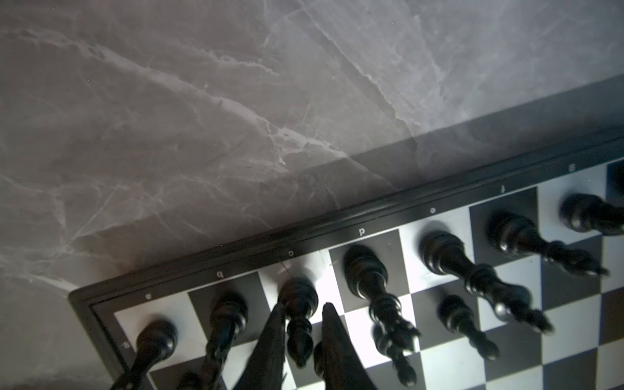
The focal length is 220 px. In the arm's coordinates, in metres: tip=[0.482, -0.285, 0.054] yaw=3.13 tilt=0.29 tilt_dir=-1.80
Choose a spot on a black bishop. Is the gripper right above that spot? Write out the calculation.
Black bishop: at (296, 296)
Where the gripper would land: (302, 317)
Offset right in the picture ~ -0.003 m
Offset up in the picture ~ 0.004 m
Picture right, in the arm's axes = (cos(yaw), sin(yaw)) = (cos(3.13), sin(3.13)) = (-1.000, 0.012)
Picture up, in the arm's axes = (-sin(yaw), cos(yaw)) = (-0.012, -1.000)
Move = offset right * picture right + offset up * picture up = -0.003 * (-1.000, 0.012) + 0.004 * (-0.012, -1.000) = (0.003, -0.004) m
Goal = tip + move = (0.482, -0.285) + (0.003, -0.004) = (0.485, -0.289) m
Distance to move = sqrt(0.003**2 + (-0.004)**2) = 0.005 m
Lined up (within 0.02 m)? 0.005 < 0.02, so yes
